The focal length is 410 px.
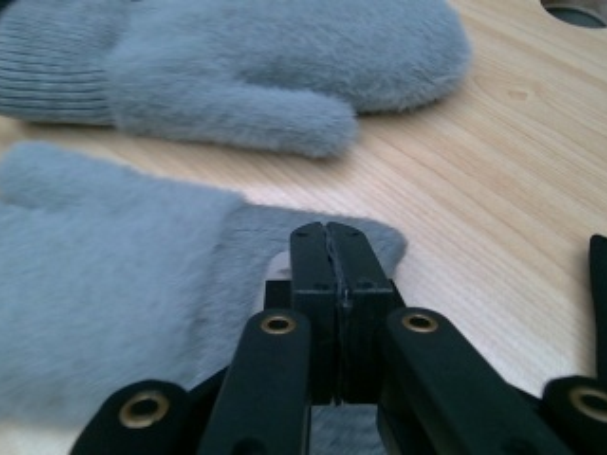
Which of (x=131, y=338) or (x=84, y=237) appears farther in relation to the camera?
(x=84, y=237)

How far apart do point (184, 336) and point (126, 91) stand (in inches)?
4.57

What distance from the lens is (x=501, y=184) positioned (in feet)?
0.613

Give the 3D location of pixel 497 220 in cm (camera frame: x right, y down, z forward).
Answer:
(8.2, -0.3, 17.7)

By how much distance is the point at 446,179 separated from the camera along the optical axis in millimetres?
188

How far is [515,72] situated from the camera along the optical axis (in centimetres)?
22.6

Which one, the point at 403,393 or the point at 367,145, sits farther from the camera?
the point at 367,145

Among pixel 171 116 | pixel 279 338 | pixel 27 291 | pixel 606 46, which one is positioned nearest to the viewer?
pixel 279 338

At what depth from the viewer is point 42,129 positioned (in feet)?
0.668

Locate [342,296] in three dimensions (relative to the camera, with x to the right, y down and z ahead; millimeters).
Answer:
(7, 13, 78)

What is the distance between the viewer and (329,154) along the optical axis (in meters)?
0.180

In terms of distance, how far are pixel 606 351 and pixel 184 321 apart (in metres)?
0.144

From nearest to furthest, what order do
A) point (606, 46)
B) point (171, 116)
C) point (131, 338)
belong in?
point (131, 338)
point (171, 116)
point (606, 46)

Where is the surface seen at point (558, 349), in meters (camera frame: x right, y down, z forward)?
(0.091, 0.044, 0.150)

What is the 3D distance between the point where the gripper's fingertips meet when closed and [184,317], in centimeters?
5.3

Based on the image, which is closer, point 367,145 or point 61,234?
point 61,234

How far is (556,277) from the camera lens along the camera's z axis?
164 mm

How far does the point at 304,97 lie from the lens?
179 mm

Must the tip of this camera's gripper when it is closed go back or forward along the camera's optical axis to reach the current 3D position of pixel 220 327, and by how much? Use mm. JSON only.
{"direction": "forward", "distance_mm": 19}

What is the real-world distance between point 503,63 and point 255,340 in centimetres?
23.0

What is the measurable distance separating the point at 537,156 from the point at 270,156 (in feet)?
0.411

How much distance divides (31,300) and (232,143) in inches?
3.96

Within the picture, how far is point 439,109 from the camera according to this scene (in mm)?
211

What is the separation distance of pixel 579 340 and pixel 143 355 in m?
0.151

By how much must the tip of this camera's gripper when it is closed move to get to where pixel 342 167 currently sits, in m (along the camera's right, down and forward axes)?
(0.013, -0.034, 0.079)

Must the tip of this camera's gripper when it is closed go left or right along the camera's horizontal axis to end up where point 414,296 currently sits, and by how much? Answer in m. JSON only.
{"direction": "right", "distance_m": 0.038}

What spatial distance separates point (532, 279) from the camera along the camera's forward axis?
0.164 meters
